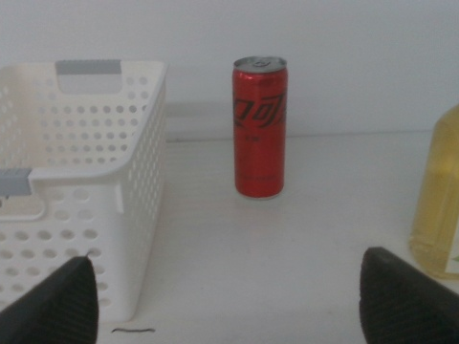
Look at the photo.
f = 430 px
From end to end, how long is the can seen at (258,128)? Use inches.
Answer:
The true length of the can seen at (258,128), not its pixel size, is 6.0 in.
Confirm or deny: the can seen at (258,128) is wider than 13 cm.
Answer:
no
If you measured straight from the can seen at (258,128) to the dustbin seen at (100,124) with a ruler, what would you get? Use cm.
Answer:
distance from the can seen at (258,128) to the dustbin seen at (100,124) is roughly 18.3 cm
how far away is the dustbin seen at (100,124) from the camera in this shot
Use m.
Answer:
From the viewpoint of this photo, the dustbin seen at (100,124) is 0.494 m away.
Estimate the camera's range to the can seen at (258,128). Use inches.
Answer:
In camera coordinates, the can seen at (258,128) has a depth of 17.2 in.
